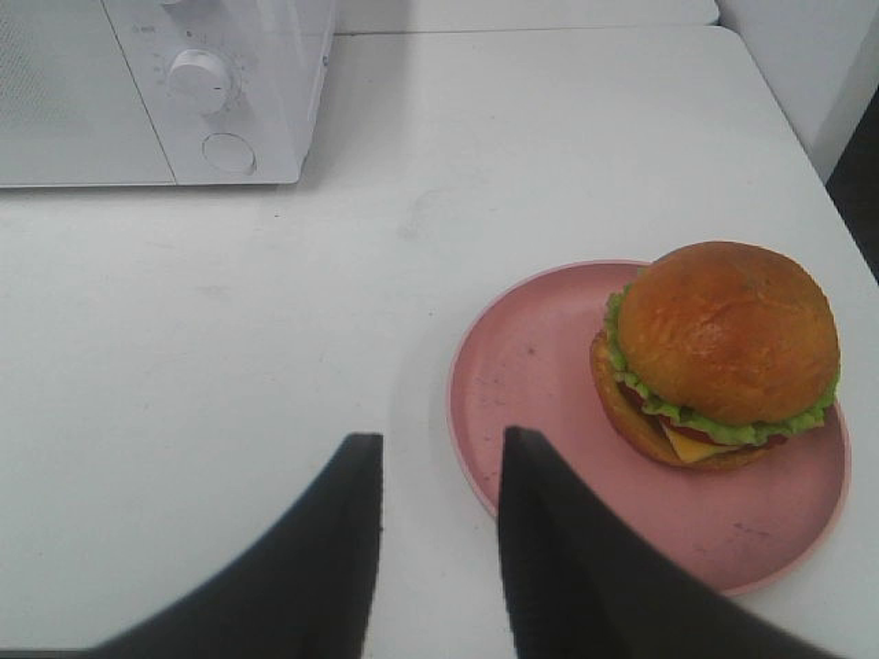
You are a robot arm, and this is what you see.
For the fingertips to be even with the pink plate located at (537, 370), the arm must advance 28 centimetres.
From the hand's current position, the burger located at (721, 349) is to the right.
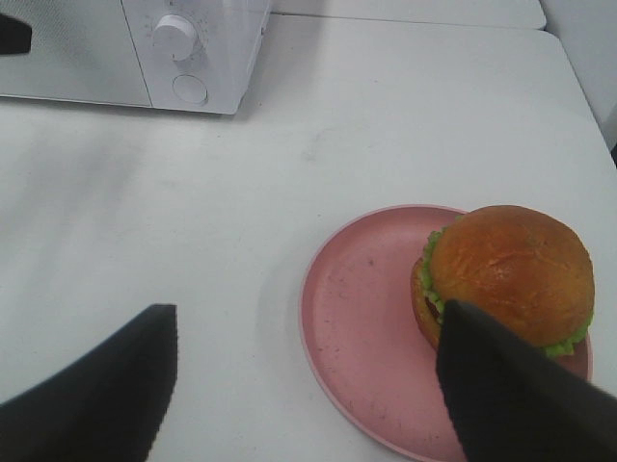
For the fingertips to be even with the burger located at (506, 274), the arm must advance 15 centimetres.
From the hand's current position, the burger located at (506, 274) is to the right.
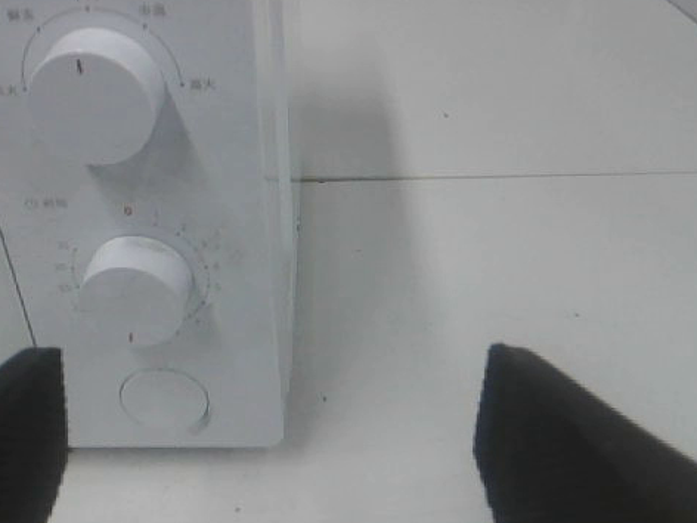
For the fingertips to be even with the round button located at (163, 398), the arm must advance 15 centimetres.
From the hand's current position, the round button located at (163, 398) is to the left.
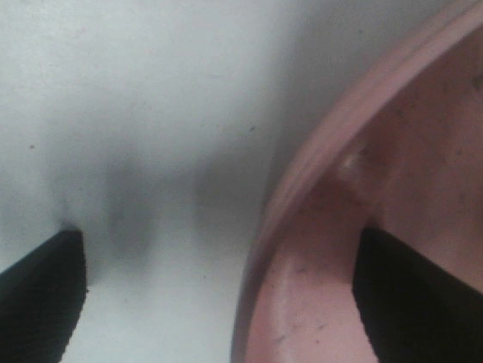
From the hand's current position, the pink plate located at (306, 177) is to the right.
